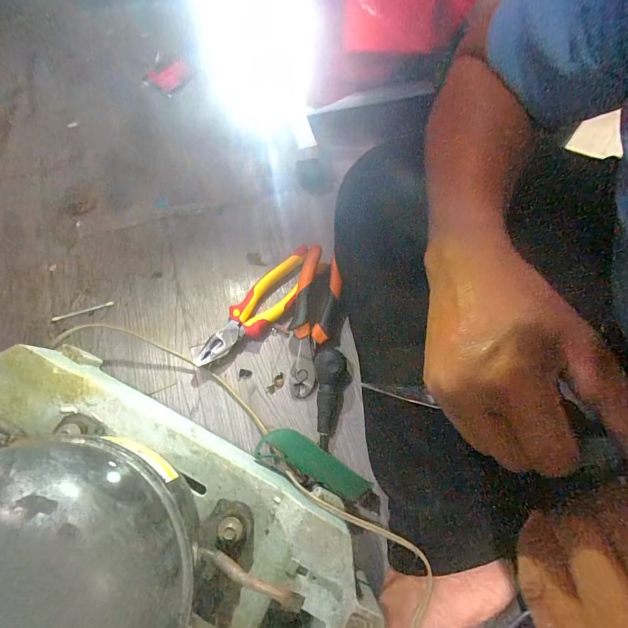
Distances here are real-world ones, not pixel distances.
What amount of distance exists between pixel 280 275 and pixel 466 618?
39.2 centimetres

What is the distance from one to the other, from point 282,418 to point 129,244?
312 millimetres

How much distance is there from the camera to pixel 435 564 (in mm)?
325

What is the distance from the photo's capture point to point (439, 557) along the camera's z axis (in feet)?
1.074

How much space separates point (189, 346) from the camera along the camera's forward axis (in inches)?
16.98

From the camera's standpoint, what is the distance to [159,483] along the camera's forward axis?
0.213 meters

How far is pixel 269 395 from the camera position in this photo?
1.367 feet

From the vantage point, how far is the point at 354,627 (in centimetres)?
28.6

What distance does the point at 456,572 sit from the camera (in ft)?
1.059

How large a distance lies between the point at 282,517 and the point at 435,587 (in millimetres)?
156

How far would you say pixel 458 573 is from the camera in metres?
0.322

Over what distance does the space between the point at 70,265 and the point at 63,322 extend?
0.081m

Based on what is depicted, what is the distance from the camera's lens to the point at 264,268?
0.462 metres

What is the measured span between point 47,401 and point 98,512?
0.222 metres

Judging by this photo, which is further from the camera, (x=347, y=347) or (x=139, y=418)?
(x=347, y=347)

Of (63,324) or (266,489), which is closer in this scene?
(266,489)

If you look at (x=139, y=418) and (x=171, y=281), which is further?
(x=171, y=281)

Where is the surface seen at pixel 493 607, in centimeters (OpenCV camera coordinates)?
(16.3, 26.7, 31.4)

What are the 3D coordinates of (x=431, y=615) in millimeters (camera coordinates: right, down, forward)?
(105, 269, 309)

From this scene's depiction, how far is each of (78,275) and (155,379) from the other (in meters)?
0.183

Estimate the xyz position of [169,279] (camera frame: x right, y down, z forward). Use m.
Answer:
(-0.194, -0.046, 0.464)
